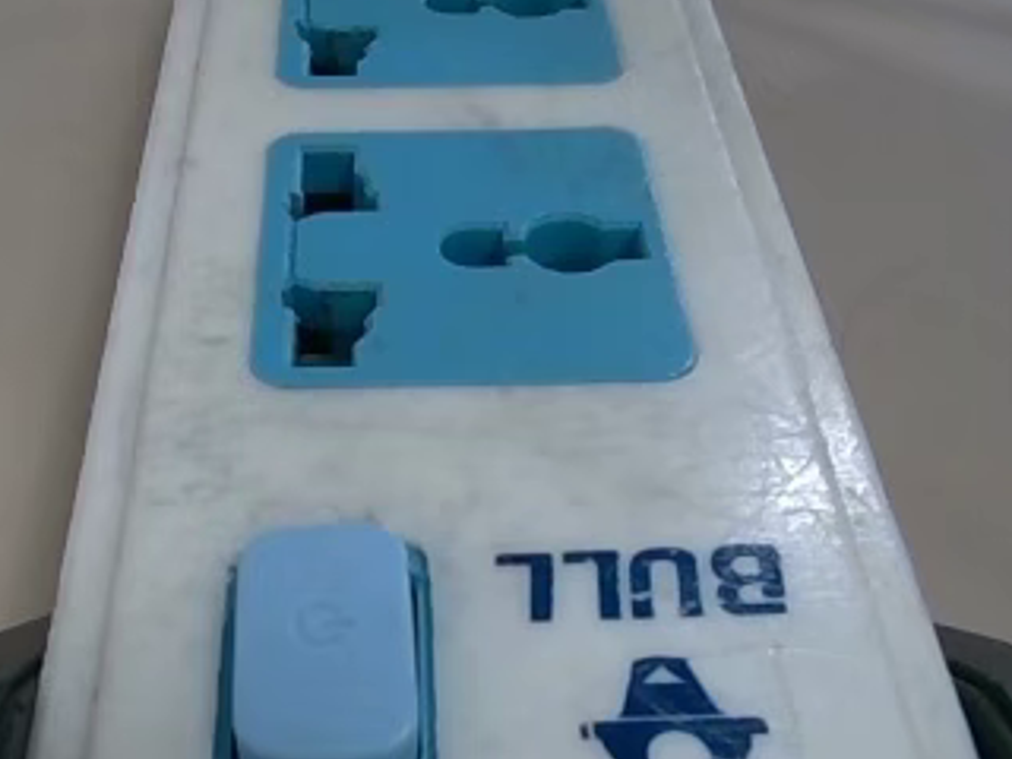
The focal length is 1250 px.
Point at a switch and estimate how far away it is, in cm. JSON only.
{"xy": [327, 684], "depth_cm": 6.9}
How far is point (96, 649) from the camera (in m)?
0.076
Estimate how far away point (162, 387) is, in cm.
9.0
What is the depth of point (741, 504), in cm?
8.1
